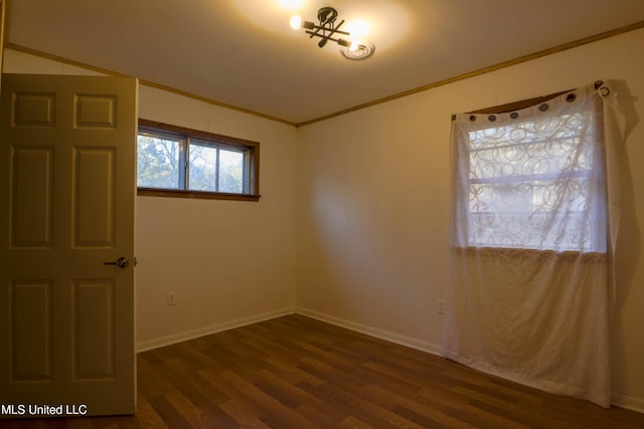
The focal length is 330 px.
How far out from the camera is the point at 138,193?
2871mm

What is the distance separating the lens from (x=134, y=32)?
2195mm

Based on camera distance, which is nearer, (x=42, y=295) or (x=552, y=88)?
(x=42, y=295)

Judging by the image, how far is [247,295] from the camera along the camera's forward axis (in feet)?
12.1

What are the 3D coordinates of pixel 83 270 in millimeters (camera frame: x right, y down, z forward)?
(-1417, 334, 1956)

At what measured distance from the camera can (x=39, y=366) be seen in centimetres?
192

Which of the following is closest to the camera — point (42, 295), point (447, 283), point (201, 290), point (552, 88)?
point (42, 295)

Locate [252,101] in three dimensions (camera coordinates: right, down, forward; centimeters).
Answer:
(-73, -118, 345)

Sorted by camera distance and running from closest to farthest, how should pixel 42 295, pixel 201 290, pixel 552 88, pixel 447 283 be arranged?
pixel 42 295 < pixel 552 88 < pixel 447 283 < pixel 201 290

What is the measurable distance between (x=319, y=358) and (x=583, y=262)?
80.7 inches

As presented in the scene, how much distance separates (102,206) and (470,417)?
8.30 ft

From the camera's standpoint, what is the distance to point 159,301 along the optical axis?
3.03 m

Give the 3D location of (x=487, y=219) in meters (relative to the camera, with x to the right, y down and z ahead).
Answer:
(1.29, 0.04, 2.58)

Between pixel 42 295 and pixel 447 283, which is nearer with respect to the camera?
pixel 42 295

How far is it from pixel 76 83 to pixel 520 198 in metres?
3.02

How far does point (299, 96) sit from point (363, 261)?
1.81 metres

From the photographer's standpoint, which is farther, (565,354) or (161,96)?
(161,96)

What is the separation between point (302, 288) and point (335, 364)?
1.51m

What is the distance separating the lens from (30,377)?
1919 mm

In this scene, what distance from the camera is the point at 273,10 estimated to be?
196 centimetres

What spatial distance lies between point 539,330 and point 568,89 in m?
1.69

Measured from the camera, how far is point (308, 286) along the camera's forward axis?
13.2 ft

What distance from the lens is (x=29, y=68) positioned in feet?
7.95
